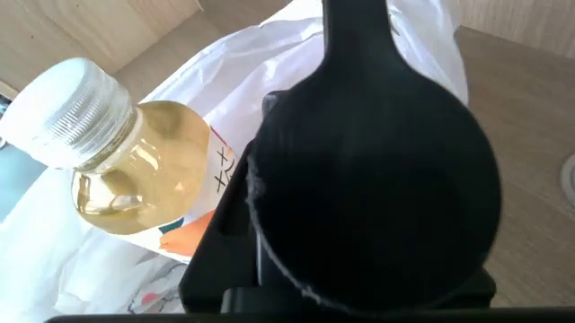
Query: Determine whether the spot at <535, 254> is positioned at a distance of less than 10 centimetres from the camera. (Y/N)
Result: N.
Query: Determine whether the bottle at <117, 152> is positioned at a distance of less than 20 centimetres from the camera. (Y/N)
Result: Y.
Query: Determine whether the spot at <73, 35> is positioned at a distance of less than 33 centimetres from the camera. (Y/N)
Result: N.
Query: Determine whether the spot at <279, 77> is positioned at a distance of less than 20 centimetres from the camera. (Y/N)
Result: N.
